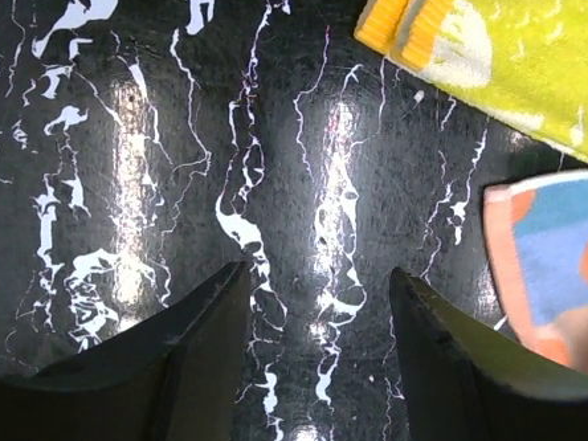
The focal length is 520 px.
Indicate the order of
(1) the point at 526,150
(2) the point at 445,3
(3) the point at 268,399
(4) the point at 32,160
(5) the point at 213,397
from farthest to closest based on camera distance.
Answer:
(3) the point at 268,399 → (1) the point at 526,150 → (4) the point at 32,160 → (2) the point at 445,3 → (5) the point at 213,397

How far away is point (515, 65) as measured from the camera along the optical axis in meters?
0.259

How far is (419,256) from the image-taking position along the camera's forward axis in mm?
304

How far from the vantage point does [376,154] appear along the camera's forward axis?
0.929 ft

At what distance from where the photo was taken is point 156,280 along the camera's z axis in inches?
11.51

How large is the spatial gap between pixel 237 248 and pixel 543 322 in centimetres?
19.7

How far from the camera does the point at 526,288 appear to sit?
310 millimetres

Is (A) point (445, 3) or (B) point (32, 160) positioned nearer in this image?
(A) point (445, 3)

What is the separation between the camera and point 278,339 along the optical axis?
31.1 centimetres

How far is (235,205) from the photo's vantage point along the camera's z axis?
0.284 m

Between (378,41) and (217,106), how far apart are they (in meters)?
0.088

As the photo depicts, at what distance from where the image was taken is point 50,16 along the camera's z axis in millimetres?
248

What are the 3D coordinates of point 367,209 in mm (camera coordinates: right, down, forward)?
(42, -6, 292)

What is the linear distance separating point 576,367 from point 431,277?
0.115m

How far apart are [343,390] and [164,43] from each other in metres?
0.228

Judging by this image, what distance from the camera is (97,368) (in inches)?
2.87

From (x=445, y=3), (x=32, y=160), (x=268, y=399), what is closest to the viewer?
(x=445, y=3)

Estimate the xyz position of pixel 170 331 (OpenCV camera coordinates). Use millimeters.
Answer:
(-22, 20, 93)

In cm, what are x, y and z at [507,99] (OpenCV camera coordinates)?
(10.9, -6.1, 25.5)

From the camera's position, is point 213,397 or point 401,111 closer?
point 213,397

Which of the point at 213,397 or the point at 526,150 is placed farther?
the point at 526,150

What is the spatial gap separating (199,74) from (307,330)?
158 millimetres
